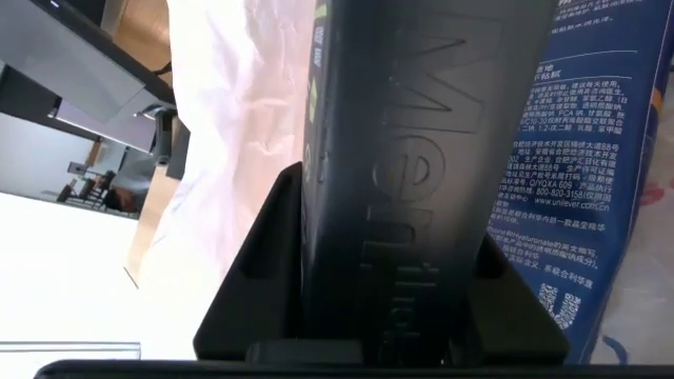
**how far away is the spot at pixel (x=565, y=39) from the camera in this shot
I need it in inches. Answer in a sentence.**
In this image, the depth of the spot at pixel (x=565, y=39) is roughly 5.3 inches.

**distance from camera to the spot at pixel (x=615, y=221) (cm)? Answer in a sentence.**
The spot at pixel (x=615, y=221) has a depth from the camera of 11.5 centimetres.

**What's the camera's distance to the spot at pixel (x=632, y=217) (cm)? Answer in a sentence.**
The spot at pixel (x=632, y=217) appears at a camera distance of 11.2 centimetres.

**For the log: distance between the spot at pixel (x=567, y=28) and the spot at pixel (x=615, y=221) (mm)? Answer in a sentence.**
The direct distance between the spot at pixel (x=567, y=28) and the spot at pixel (x=615, y=221) works out to 78 millimetres.

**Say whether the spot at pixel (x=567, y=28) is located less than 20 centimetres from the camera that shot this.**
Yes.

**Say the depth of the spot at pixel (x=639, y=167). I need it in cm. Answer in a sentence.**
The spot at pixel (x=639, y=167) appears at a camera distance of 11.2 centimetres.

